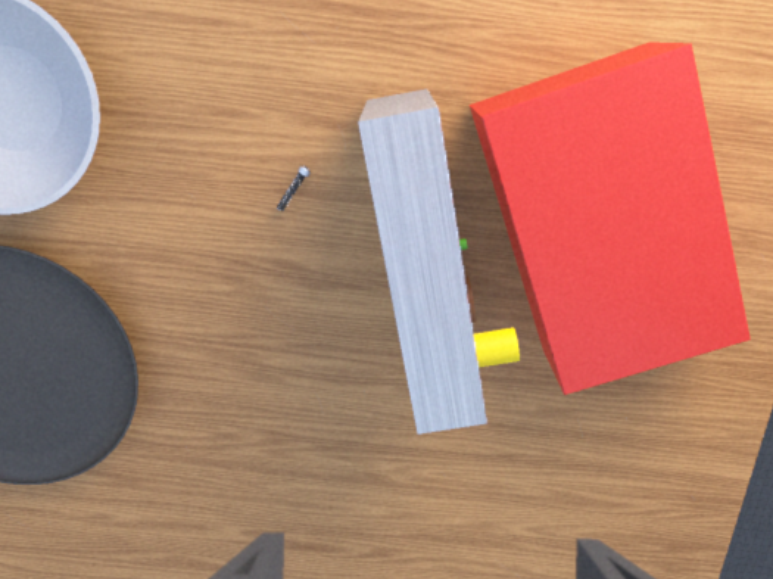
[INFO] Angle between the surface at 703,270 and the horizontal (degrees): 0
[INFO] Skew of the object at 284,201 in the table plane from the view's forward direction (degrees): 33
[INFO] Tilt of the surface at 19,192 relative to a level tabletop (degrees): 47
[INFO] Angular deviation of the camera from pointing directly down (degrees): 19
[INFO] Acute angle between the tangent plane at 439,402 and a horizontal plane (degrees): 0
